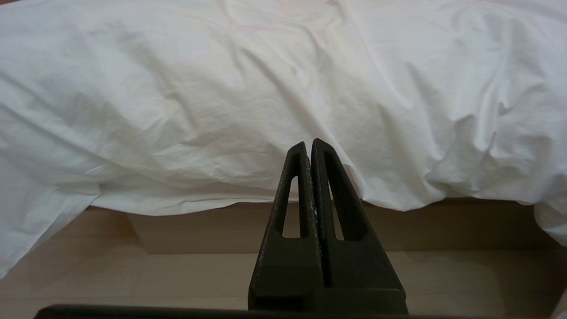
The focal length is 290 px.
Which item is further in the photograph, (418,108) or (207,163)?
(207,163)

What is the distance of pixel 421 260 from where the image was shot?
0.807 m

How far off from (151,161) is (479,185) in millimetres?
533

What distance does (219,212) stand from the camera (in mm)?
717

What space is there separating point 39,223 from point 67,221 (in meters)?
0.053

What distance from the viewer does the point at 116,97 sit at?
42.5 centimetres

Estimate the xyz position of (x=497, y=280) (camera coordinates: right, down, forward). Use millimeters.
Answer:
(565, 311, 758)

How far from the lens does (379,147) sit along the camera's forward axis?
0.433 metres

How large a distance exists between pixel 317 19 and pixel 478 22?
0.817 ft

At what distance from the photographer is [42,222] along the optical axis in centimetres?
57.9

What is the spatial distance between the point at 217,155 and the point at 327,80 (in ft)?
0.676

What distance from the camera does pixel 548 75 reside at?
1.279 ft

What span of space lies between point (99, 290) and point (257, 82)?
2.385 feet

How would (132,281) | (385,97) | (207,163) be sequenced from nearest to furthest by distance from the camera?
(385,97), (207,163), (132,281)

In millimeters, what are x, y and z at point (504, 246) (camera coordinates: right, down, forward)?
(630, 238, 819)

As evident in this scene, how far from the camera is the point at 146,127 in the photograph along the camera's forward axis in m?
0.436

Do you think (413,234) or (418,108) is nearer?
(418,108)

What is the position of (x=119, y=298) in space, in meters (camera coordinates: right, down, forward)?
(-0.423, 0.348, 0.736)

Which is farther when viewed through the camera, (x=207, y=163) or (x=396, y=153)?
(x=207, y=163)

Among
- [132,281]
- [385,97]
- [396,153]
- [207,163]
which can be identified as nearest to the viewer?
[385,97]

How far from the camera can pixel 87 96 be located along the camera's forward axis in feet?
1.385

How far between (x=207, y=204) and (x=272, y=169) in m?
0.179

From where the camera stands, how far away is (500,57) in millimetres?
425
